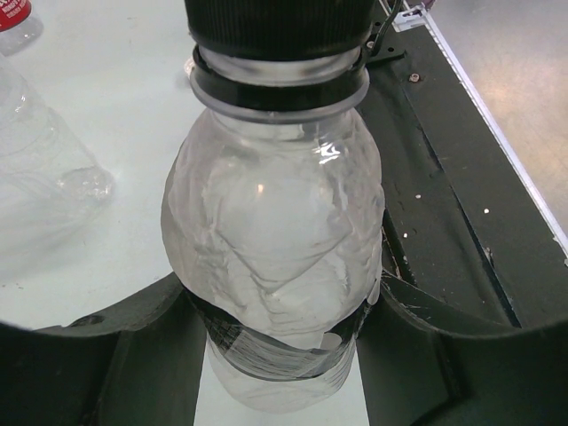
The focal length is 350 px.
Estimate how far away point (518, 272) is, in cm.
26.2
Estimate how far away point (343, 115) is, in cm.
6.7
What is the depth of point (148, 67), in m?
0.386
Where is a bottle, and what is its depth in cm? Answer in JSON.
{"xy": [54, 185], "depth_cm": 28.0}
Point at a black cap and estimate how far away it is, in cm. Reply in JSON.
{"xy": [261, 30], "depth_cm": 5.2}
